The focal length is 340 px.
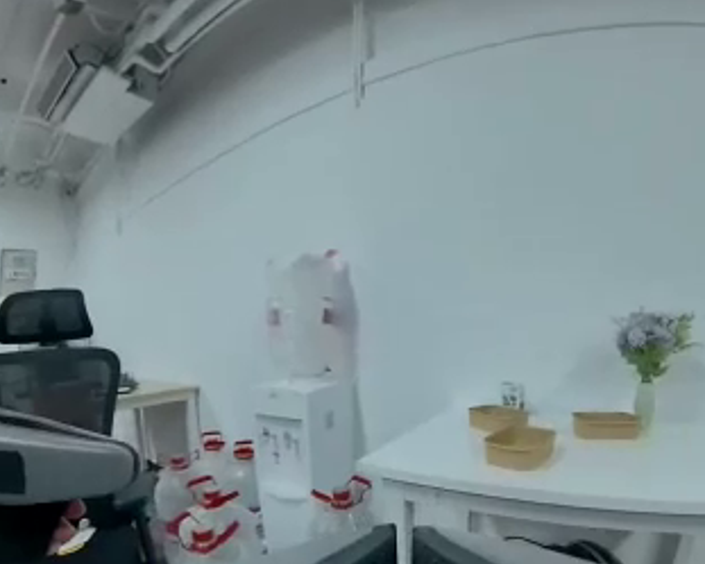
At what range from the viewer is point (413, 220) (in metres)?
1.335

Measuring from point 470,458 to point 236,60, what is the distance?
2.817 m

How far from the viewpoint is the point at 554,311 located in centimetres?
98.8

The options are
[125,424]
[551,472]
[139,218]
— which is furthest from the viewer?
[139,218]

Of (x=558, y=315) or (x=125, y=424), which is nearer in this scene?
(x=558, y=315)

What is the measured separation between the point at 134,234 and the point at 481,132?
292.9 cm

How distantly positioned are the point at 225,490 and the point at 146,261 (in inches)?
87.32

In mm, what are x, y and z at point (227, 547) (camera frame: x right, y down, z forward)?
(-387, 729, 775)

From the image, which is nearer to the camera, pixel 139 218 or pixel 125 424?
pixel 125 424

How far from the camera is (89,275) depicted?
370.1 centimetres

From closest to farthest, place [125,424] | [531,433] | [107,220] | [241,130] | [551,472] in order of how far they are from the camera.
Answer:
1. [551,472]
2. [531,433]
3. [241,130]
4. [125,424]
5. [107,220]

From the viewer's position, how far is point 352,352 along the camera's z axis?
141.6cm

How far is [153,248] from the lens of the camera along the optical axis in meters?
2.642

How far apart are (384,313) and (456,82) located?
0.997 metres

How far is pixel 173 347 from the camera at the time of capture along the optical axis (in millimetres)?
2307

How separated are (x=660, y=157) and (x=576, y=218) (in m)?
0.362

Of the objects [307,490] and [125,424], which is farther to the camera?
[125,424]

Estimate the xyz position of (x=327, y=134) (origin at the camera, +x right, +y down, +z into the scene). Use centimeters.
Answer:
(-12.9, -71.9, 167.5)

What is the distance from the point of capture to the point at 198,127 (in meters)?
2.457

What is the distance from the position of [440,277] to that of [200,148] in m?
2.030

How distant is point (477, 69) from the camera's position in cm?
127.7

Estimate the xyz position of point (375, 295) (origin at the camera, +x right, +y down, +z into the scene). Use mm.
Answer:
(90, 53, 1389)

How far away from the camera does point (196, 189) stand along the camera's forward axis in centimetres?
232.8
